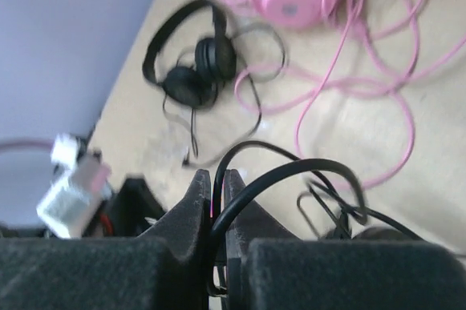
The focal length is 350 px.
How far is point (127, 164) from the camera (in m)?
0.616
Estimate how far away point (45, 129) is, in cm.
67.6
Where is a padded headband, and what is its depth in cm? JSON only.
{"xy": [197, 4], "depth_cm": 53.8}
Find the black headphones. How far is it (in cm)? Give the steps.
Pixel: (191, 84)
Opposite edges: (165, 91), (226, 18)
Size in pixels = √((226 - 165)² + (91 - 18)²) = 95 px
True size ≈ 13.4 cm
Depth = focal length × true size / size in pixels = 350 × 13.4 / 95 = 49.4 cm
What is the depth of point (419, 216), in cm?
34.3
